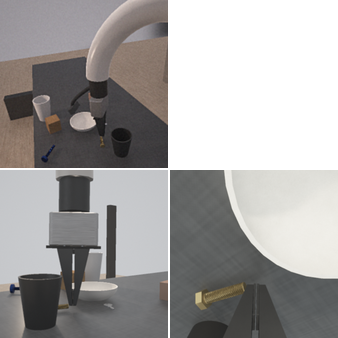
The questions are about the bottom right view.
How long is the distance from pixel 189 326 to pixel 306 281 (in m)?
0.140

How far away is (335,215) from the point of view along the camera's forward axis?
0.106 metres

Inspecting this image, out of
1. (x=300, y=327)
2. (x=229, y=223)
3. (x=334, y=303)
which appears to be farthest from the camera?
(x=300, y=327)

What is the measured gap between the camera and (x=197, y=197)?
108 millimetres

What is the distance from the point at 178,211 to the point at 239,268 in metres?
0.062

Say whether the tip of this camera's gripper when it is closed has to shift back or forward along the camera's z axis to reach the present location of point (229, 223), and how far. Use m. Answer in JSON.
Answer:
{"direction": "back", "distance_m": 0.021}

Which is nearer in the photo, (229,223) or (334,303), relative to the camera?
(229,223)

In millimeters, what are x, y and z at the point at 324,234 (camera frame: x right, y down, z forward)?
(48, -14, 110)

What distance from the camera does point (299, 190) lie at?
0.324ft

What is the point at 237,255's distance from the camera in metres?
0.132

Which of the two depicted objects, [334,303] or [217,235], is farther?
[334,303]

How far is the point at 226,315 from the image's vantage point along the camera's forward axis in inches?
6.82

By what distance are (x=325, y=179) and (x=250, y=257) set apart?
0.248 ft

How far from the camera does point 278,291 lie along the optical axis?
0.497 ft

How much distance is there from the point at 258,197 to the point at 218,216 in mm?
35

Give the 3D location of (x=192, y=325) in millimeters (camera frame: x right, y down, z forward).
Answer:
(-68, 81, 185)

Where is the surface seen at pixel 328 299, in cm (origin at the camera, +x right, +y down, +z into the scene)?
(7.2, 4.4, 15.5)

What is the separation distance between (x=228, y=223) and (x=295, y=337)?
0.520 ft

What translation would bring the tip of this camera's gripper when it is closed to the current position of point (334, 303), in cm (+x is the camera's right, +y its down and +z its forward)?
(7.8, 1.7, 2.0)

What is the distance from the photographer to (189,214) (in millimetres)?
115

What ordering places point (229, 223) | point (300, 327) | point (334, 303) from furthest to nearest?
point (300, 327)
point (334, 303)
point (229, 223)

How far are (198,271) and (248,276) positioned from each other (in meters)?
0.043

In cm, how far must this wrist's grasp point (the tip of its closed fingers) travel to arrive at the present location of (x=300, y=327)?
8.4

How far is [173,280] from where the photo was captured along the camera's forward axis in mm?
149

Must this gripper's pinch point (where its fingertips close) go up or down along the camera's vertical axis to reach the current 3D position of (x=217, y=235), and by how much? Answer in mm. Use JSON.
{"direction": "up", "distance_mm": 45}

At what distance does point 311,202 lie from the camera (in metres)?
0.103
